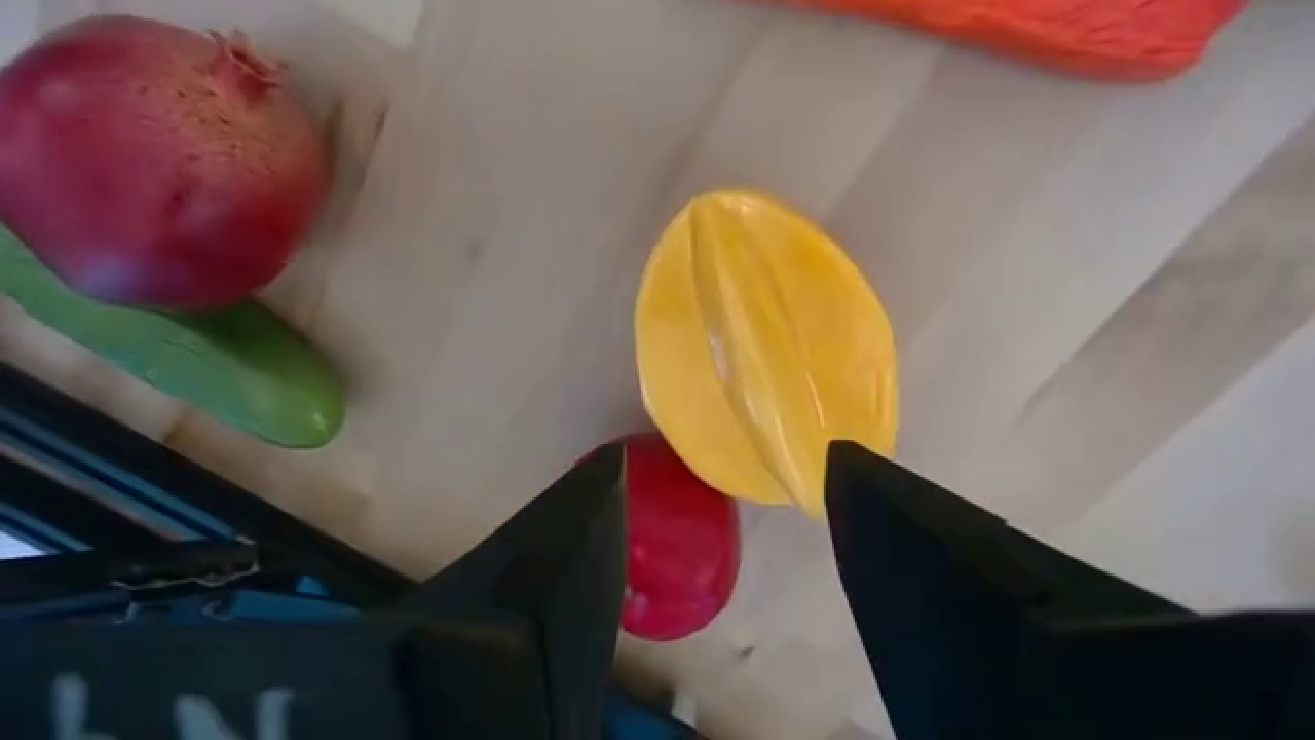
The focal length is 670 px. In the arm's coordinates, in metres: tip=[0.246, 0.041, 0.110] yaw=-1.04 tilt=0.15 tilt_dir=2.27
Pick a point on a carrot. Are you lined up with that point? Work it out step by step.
Carrot: at (1112, 40)
Where the gripper would land: (746, 297)
Gap right in the picture ≈ 0.085 m
Gap up in the picture ≈ 0.073 m
Picture right, in the arm's axes = (cos(yaw), sin(yaw)) = (cos(-1.04), sin(-1.04)) = (0.506, -0.862)
Picture up, in the arm's axes = (-sin(yaw), cos(yaw)) = (0.862, 0.506)
Move = gap right × picture right + gap up × picture up = 0.085 × (0.506, -0.862) + 0.073 × (0.862, 0.506) = (0.106, -0.036) m
Target = tip + move = (0.246, 0.041) + (0.106, -0.036) = (0.352, 0.005) m
Length of the move = √(0.106² + (-0.036)²) = 0.112 m
Lined up (within 0.02 m)? 0.112 ≥ 0.02, so no
